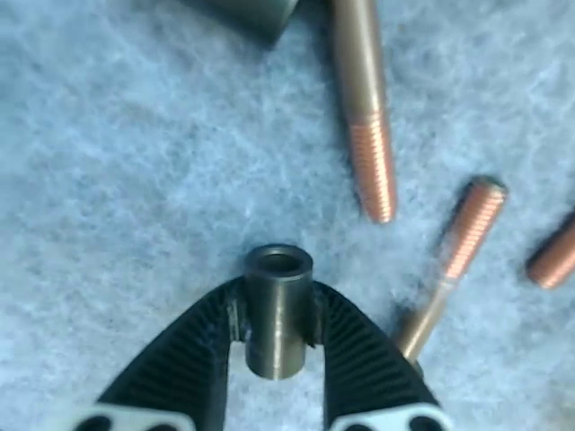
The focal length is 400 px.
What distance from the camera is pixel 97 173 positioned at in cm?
10.6

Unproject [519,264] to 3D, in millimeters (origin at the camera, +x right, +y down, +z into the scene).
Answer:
(63, 14, 115)

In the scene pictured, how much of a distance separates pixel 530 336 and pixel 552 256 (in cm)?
3.6

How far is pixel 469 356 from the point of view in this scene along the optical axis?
136 millimetres

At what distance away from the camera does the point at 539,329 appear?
5.04 inches

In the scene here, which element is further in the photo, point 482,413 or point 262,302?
point 482,413

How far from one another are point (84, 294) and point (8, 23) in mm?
80

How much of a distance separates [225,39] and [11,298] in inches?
4.39

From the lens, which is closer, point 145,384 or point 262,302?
point 145,384

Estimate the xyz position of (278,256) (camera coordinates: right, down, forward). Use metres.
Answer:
(-0.005, 0.011, 0.112)

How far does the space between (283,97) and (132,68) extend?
0.112ft

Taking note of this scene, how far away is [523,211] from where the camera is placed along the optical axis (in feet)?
0.347

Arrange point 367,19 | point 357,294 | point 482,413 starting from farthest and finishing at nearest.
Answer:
point 482,413, point 357,294, point 367,19

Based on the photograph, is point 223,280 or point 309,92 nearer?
point 309,92

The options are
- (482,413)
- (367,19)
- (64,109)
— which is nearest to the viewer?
(367,19)

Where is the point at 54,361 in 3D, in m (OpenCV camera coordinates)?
(-0.089, 0.054, 0.149)

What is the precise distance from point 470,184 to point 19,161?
116mm

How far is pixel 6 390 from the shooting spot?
16.0 cm

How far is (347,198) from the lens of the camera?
106mm

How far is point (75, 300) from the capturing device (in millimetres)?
132

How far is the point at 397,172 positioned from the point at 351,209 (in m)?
0.015

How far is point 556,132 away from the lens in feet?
0.309

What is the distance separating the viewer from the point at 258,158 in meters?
0.101
